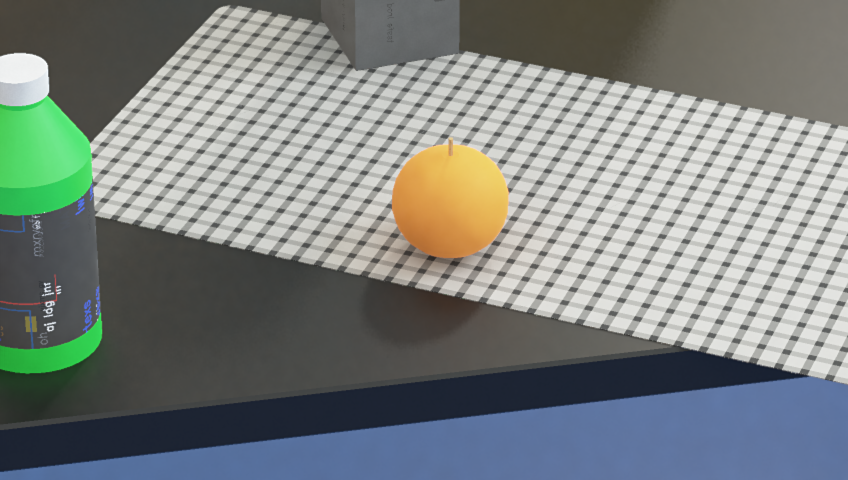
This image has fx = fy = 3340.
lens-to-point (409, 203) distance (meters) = 1.8
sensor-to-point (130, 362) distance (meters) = 1.7
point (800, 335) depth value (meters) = 1.7
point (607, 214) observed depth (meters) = 1.8
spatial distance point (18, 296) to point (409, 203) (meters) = 0.2
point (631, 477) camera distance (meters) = 2.8
